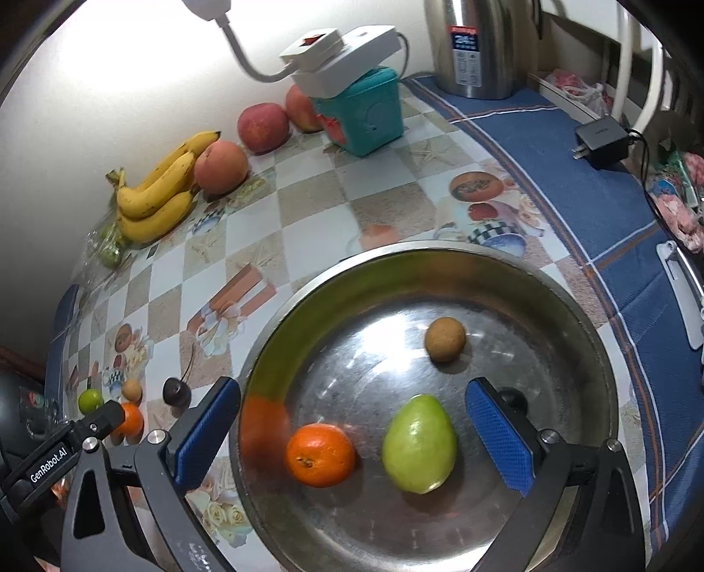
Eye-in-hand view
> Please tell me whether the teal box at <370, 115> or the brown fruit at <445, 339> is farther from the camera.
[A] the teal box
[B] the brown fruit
A
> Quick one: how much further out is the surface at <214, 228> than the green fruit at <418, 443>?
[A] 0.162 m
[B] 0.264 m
A
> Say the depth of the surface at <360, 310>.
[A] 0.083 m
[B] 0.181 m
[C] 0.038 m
B
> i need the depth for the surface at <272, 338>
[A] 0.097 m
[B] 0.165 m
B
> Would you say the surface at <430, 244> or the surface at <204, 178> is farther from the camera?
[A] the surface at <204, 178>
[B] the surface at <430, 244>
A
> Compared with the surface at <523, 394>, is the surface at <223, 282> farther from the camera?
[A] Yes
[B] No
A
